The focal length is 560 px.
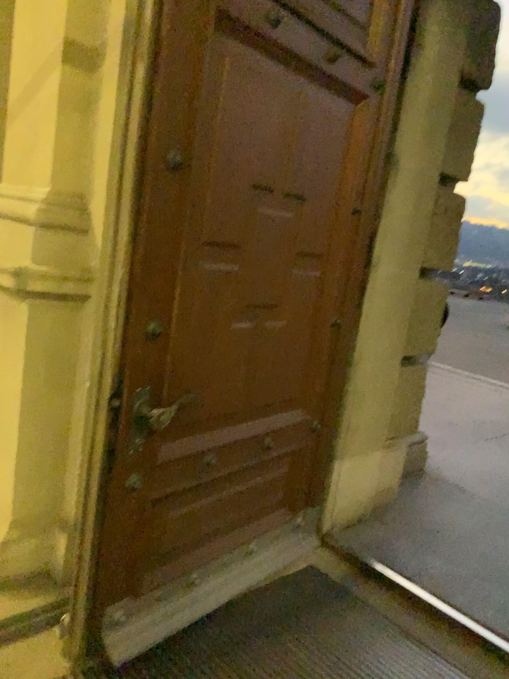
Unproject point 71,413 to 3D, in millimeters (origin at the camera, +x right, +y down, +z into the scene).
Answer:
(-785, 352, 2426)

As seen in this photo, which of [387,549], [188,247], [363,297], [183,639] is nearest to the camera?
[188,247]

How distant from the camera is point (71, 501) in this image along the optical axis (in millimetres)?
2467

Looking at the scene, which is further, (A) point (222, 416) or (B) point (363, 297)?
(B) point (363, 297)

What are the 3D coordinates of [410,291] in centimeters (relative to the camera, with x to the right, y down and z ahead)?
(86, -22, 307)

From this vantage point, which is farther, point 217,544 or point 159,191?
point 217,544

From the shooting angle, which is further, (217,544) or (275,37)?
(217,544)

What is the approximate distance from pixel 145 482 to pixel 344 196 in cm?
145

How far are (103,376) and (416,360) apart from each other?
221cm

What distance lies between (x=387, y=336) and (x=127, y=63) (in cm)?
180

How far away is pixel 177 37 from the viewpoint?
5.25ft

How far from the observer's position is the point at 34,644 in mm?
2027

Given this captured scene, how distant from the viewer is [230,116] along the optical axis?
1.83 m

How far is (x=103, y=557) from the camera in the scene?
1.87 meters

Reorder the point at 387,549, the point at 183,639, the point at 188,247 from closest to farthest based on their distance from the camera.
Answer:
1. the point at 188,247
2. the point at 183,639
3. the point at 387,549

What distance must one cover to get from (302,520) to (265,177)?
1.72m

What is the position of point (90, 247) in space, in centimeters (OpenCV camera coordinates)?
(-67, -35, 229)

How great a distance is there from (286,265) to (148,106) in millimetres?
878

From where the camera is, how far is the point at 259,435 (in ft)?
7.87

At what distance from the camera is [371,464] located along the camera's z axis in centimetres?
322

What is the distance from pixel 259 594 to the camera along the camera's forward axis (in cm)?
247

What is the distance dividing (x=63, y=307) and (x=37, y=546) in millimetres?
1035

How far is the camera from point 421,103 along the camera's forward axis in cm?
272
